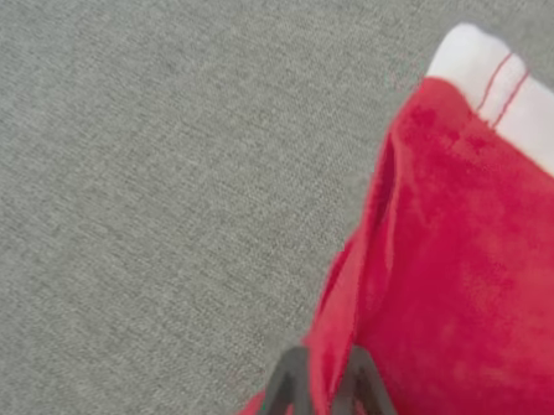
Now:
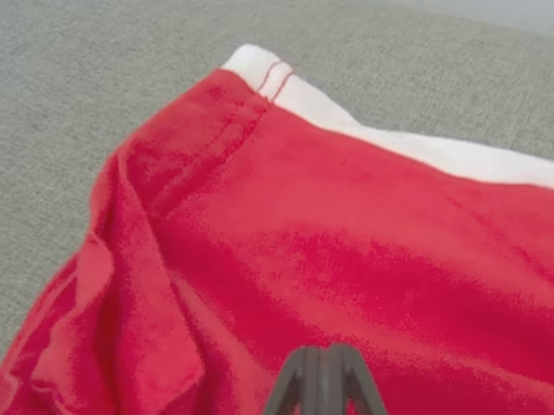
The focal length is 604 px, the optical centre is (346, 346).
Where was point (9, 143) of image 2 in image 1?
[139, 89]
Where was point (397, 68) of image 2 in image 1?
out of view
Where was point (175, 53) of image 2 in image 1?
out of view
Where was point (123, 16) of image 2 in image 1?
out of view
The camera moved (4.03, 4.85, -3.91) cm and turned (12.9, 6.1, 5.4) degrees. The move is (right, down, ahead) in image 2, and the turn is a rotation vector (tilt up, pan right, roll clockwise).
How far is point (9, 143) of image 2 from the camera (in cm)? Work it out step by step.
Same point in image 1: (139, 89)
Lens distortion: small
With the camera's turn undone = (139, 89) rotated by (-12.9, -6.1, -5.4) degrees = (63, 253)
Disparity in y = 253 - 143 = 110 px
Pixels from centre = 253 - 346 = -93 px
Depth = (focal length · move down - pixels from centre · move ahead) / disparity = (604 · 4.85 - (-93) · (-3.91)) / 110 = (2929.4 - 363.63) / 110 = 2565.77 / 110 = 23.3 cm
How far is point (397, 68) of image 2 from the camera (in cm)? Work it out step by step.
Same point in image 1: out of view, so can't triangulate
Depth ≈ 26.1 cm
